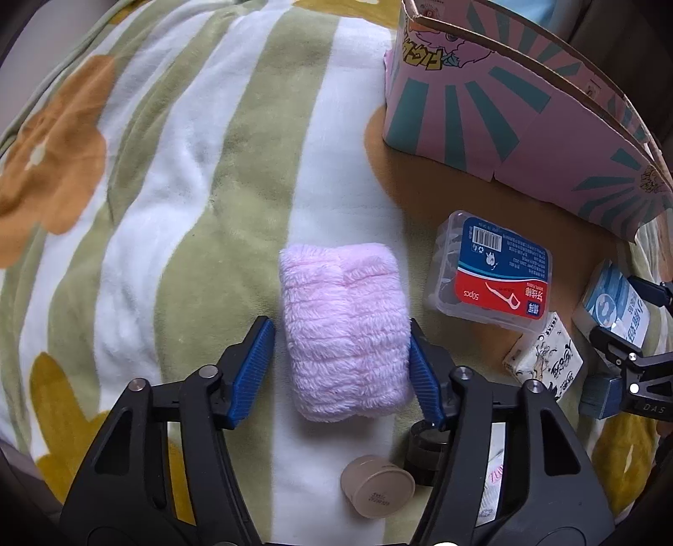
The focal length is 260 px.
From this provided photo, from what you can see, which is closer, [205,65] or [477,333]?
[477,333]

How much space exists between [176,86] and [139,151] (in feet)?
0.265

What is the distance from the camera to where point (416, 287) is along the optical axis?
140 mm

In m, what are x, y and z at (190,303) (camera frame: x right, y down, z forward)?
(-0.078, 0.025, 0.122)

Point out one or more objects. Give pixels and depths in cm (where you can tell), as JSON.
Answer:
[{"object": "flowered blanket", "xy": [168, 168], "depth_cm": 17.2}, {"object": "beige lid", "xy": [377, 485]}, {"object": "floss pick case", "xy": [492, 273], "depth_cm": 11.4}, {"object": "folded pink towel", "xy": [346, 328], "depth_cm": 9.6}]

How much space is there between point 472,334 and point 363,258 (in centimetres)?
8.7

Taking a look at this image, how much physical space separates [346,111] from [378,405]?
20.7 centimetres

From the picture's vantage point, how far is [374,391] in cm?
9.3

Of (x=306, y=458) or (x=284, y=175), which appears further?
(x=284, y=175)

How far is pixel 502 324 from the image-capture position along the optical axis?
115mm

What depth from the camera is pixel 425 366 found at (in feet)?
0.274

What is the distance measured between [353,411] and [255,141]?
189 millimetres

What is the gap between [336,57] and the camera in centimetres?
21.2

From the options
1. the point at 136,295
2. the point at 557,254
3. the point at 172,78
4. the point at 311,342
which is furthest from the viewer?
the point at 172,78

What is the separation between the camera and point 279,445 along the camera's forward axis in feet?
0.359

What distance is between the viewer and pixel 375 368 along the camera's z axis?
9.5 cm

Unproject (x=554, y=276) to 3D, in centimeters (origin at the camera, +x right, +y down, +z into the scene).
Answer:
(16.4, 1.5, 14.5)

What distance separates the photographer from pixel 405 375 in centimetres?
9.7
